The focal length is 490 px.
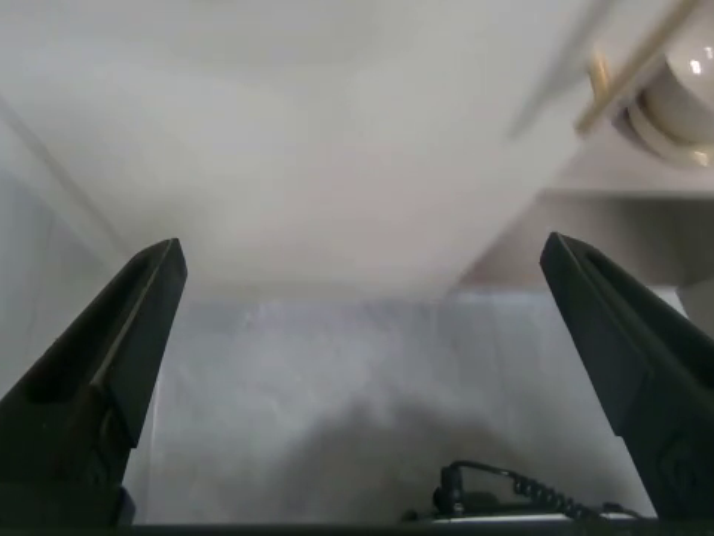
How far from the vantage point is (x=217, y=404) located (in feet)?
2.446

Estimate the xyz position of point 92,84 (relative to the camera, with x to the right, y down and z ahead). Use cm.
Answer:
(-13.5, -9.4, 23.9)

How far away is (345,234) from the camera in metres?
0.472

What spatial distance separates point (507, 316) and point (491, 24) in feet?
2.241

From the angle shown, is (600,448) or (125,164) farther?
(600,448)

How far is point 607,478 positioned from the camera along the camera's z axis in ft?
2.565

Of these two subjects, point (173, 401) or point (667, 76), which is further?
point (173, 401)

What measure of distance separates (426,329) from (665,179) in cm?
44.0

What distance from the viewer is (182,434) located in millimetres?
723

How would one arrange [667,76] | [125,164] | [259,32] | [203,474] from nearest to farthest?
[259,32]
[125,164]
[667,76]
[203,474]

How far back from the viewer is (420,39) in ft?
0.772

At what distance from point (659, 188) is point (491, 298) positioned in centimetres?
41.6

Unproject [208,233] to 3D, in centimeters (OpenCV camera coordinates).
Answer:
(-13.6, -3.2, 43.7)

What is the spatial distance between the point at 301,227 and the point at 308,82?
196mm

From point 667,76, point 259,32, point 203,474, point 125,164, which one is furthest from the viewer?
point 203,474

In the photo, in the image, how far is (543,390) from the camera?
0.817 meters

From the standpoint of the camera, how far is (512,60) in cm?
25.7

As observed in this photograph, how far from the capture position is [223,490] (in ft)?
2.312

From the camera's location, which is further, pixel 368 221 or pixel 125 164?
pixel 368 221

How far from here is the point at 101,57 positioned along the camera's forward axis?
0.223 m

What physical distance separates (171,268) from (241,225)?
30.1 centimetres

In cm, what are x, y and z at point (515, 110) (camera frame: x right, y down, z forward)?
(9.6, -9.6, 30.2)

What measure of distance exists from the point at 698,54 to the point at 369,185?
37.5cm
